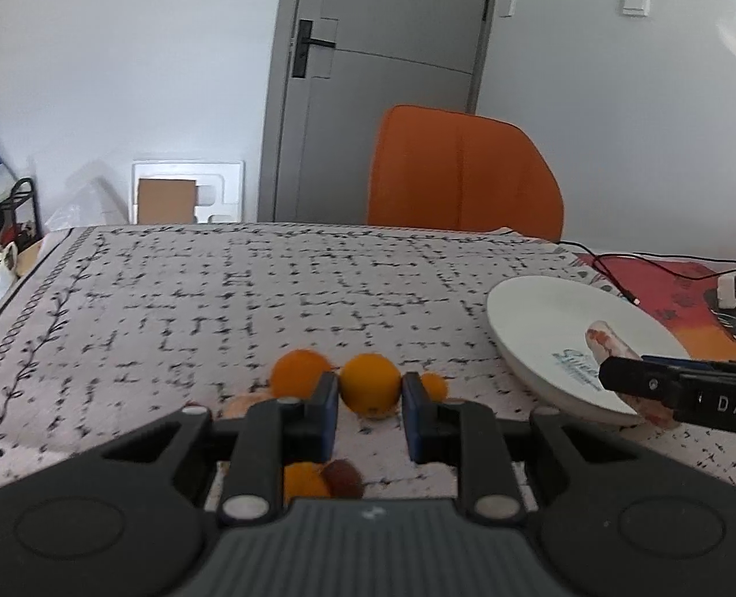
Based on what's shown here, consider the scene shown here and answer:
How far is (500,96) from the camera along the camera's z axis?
1548mm

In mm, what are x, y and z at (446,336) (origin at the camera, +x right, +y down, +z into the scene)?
(67, 32, 362)

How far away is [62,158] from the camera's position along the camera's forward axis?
137.3 cm

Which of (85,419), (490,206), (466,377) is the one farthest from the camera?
(490,206)

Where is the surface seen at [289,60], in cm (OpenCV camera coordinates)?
(-30.7, -91.6, 145.3)

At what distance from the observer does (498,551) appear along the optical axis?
5.0 cm

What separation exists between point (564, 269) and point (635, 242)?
66.0 cm

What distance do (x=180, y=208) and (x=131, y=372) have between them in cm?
149.7

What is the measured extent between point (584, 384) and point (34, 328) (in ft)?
1.513

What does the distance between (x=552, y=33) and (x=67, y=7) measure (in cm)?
185.2

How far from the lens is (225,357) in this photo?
29.2cm

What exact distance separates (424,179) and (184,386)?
2.144ft

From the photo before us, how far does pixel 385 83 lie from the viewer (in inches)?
62.90

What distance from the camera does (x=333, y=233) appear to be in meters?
0.536

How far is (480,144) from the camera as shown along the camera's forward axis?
87.2cm

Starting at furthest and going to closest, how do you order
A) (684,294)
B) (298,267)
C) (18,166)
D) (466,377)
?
(18,166), (684,294), (298,267), (466,377)

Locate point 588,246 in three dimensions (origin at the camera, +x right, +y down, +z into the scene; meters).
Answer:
(0.671, -0.152, 1.178)

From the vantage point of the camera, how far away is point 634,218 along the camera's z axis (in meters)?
0.990

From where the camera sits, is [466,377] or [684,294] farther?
[684,294]

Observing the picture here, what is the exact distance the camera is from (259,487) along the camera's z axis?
0.066 meters

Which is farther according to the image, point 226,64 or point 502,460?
point 226,64

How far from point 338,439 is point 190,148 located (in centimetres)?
160.2

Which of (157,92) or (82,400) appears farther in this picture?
(157,92)
